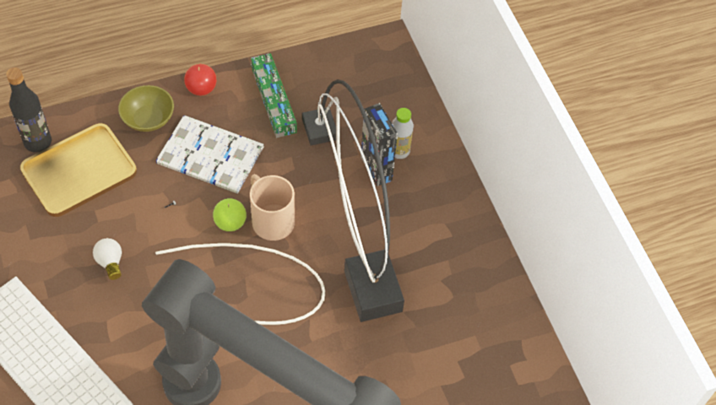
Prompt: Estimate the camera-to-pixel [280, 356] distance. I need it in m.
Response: 1.78

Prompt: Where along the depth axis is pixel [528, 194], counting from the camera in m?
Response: 2.17

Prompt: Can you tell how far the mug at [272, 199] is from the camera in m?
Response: 2.34

